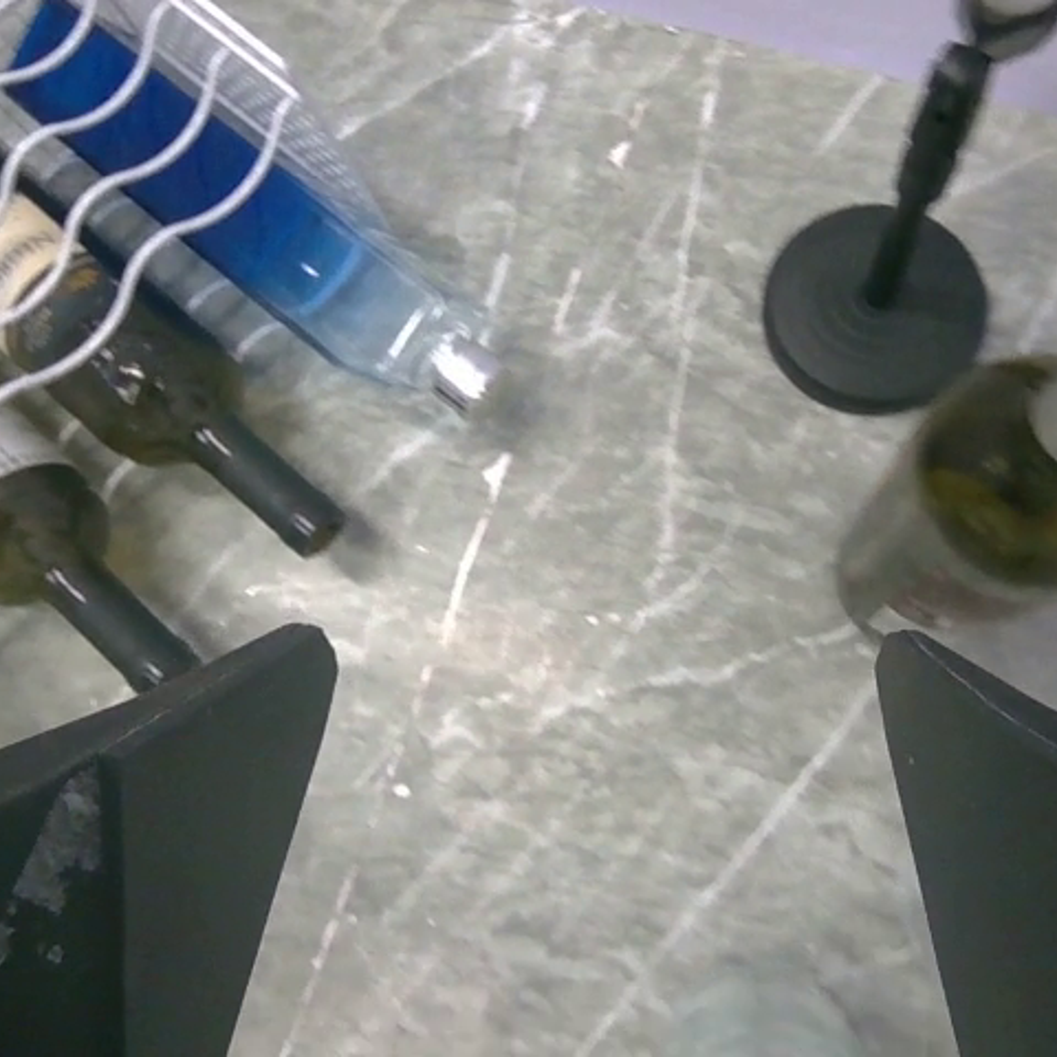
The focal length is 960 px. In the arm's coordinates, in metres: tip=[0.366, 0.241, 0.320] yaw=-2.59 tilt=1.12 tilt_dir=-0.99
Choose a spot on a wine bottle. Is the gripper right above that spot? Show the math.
Wine bottle: pixel (1009, 507)
Going straight down, the gripper lands at: (668, 726)
Offset right in the picture ≈ 0.106 m
Offset up in the picture ≈ 0.054 m
Picture right, in the arm's axes = (cos(yaw), sin(yaw)) = (cos(-2.59), sin(-2.59)) = (-0.852, -0.524)
Picture up, in the arm's axes = (-sin(yaw), cos(yaw)) = (0.524, -0.852)
Move = offset right × picture right + offset up × picture up = 0.106 × (-0.852, -0.524) + 0.054 × (0.524, -0.852) = (-0.062, -0.102) m
Target = tip + move = (0.366, 0.241) + (-0.062, -0.102) = (0.304, 0.139) m
Distance to move = √((-0.062)² + (-0.102)²) = 0.119 m
Lined up (within 0.02 m)? 0.119 ≥ 0.02, so no
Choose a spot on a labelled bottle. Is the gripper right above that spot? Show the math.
Labelled bottle: pixel (153, 395)
Going straight down, the gripper lands at: (668, 726)
Offset right in the picture ≈ -0.237 m
Offset up in the picture ≈ 0.148 m
Picture right, in the arm's axes = (cos(yaw), sin(yaw)) = (cos(-2.59), sin(-2.59)) = (-0.852, -0.524)
Picture up, in the arm's axes = (-sin(yaw), cos(yaw)) = (0.524, -0.852)
Move = offset right × picture right + offset up × picture up = -0.237 × (-0.852, -0.524) + 0.148 × (0.524, -0.852) = (0.279, -0.002) m
Target = tip + move = (0.366, 0.241) + (0.279, -0.002) = (0.645, 0.239) m
Distance to move = √(0.279² + (-0.002)²) = 0.279 m
Lined up (within 0.02 m)? 0.279 ≥ 0.02, so no
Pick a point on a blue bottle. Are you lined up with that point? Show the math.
Blue bottle: pixel (315, 269)
Going straight down, the gripper lands at: (668, 726)
Offset right in the picture ≈ -0.161 m
Offset up in the picture ≈ 0.206 m
Picture right, in the arm's axes = (cos(yaw), sin(yaw)) = (cos(-2.59), sin(-2.59)) = (-0.852, -0.524)
Picture up, in the arm's axes = (-sin(yaw), cos(yaw)) = (0.524, -0.852)
Move = offset right × picture right + offset up × picture up = -0.161 × (-0.852, -0.524) + 0.206 × (0.524, -0.852) = (0.245, -0.091) m
Target = tip + move = (0.366, 0.241) + (0.245, -0.091) = (0.611, 0.150) m
Distance to move = √(0.245² + (-0.091)²) = 0.261 m
Lined up (within 0.02 m)? 0.261 ≥ 0.02, so no
